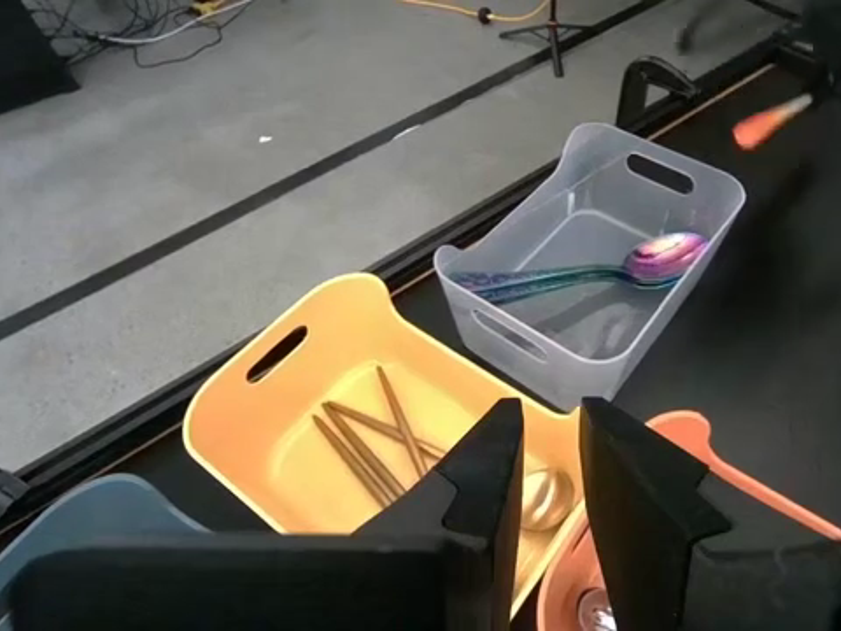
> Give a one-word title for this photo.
Sorting
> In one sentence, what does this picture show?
Black gripper fingers reach over a dark tabletop holding several colourful plastic bins, some with utensils such as spoons and chopsticks inside.
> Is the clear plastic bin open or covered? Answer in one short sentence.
The clear plastic bin is open at the top.
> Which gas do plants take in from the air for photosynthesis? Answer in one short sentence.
Plants take in carbon dioxide for photosynthesis.
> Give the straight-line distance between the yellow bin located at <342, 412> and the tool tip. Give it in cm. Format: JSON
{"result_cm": 29.7}
